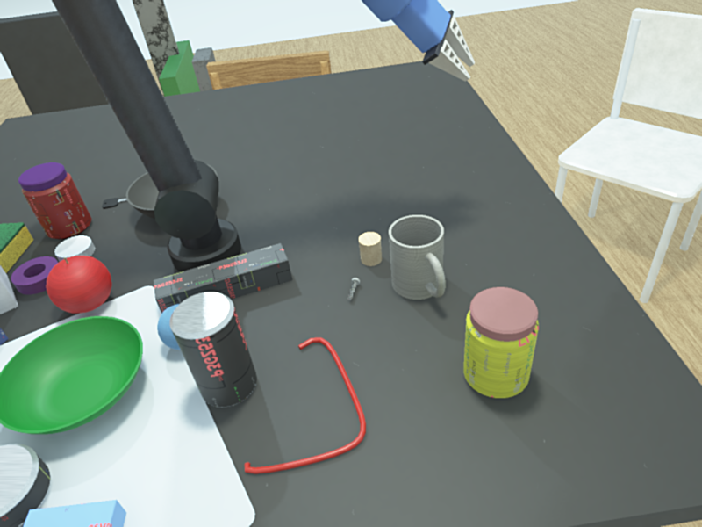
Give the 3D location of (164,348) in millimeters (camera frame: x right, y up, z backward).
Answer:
(-238, -108, -679)

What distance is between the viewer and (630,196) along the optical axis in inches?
95.78

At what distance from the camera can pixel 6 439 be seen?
23.45 inches

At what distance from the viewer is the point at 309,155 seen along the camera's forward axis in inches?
40.80

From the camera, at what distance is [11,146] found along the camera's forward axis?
1208 mm

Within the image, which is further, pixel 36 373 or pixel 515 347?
pixel 36 373

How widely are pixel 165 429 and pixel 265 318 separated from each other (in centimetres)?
18.6

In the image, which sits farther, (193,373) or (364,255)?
(364,255)

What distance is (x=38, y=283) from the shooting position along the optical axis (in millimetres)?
783

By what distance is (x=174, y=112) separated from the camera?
126.5 centimetres

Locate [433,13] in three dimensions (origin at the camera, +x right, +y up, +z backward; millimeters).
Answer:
(99, 299, -638)

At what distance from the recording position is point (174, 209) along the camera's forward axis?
715 millimetres

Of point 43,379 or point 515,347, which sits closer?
point 515,347

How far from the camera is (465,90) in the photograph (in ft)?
3.935

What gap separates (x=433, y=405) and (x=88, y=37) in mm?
549

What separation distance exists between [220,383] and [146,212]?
1.322 feet

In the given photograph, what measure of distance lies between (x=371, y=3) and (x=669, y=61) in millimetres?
1657
